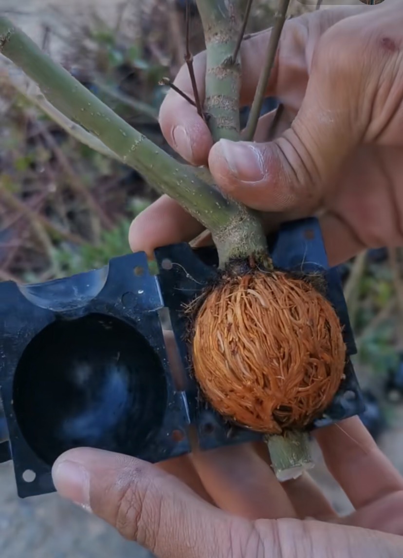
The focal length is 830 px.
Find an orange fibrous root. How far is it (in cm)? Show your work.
Pixel: (267, 350)
Endpoints: (230, 274), (304, 426)
Size in the image = sqrt((304 - 230)^2 + (426 - 274)^2) = 169 px
Real size ≈ 5.0 cm
Depth = focal length * real size / size in the image = 830 * 5.0 / 169 = 24.6 cm
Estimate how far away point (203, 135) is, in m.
0.267
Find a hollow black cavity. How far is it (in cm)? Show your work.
Pixel: (89, 388)
Endpoints: (14, 400), (164, 375)
Size in the image = sqrt((164 - 14)^2 + (400 - 375)^2) = 152 px
Real size ≈ 4.8 cm
Depth = focal length * real size / size in the image = 830 * 4.8 / 152 = 26.2 cm
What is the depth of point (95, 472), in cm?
22.5
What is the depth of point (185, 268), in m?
0.265
